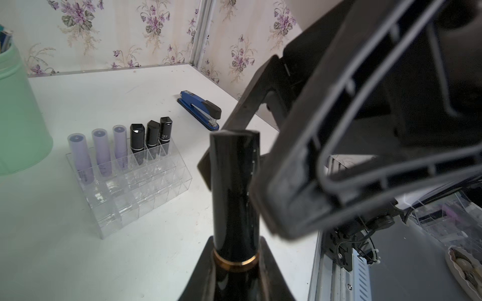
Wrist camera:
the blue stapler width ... 0.06 m.
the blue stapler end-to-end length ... 0.14 m.
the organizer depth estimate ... 0.30 m.
